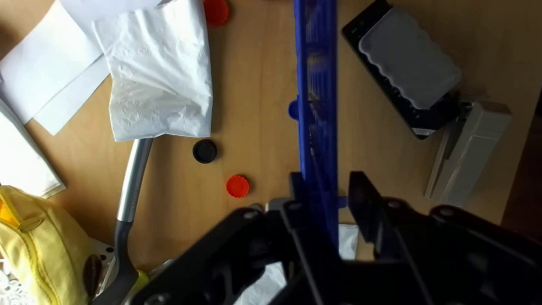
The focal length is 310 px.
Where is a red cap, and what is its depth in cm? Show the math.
Position in the image: (237, 186)
Endpoints: (225, 186), (250, 186)
Apparent size = 250 - 225 = 25 px
Actual size ~ 3.2 cm
Depth = focal length * actual size / apparent size = 310 * 3.2 / 25 = 39.7 cm
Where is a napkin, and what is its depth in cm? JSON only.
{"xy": [160, 76], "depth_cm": 37.4}
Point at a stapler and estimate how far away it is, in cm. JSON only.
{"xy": [469, 153], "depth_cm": 33.7}
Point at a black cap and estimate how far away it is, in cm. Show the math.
Position in the image: (204, 151)
Endpoints: (193, 155), (217, 147)
Apparent size = sqrt((217 - 193)**2 + (155 - 147)**2) = 25 px
Actual size ~ 3.3 cm
Depth = focal length * actual size / apparent size = 310 * 3.3 / 25 = 40.9 cm
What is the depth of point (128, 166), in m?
0.391
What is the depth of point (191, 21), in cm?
35.1
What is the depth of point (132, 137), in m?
0.367
